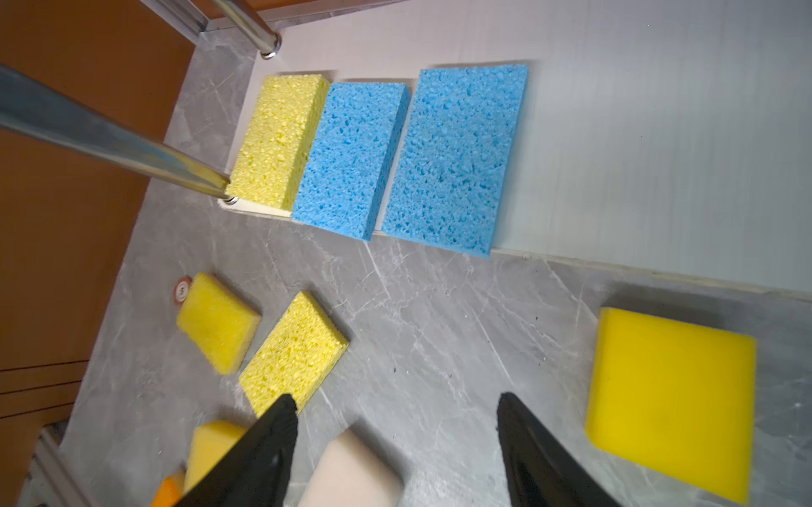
What move in the plane perpendicular to the gripper's axis makes the tool tip face the blue sponge at <449, 176> head-on (m)?

Right 0.038 m, up 0.041 m

How far to go forward till I'm level with the blue sponge at <449, 176> (m)?

0.127 m

lateral delta fingertips to the yellow smooth sponge at <672, 391>
(in m)

Right 0.167 m

Tell me whether the jaws would still fall short of the yellow smooth sponge at <672, 391> once pushed 0.035 m along their axis. True or false?

True

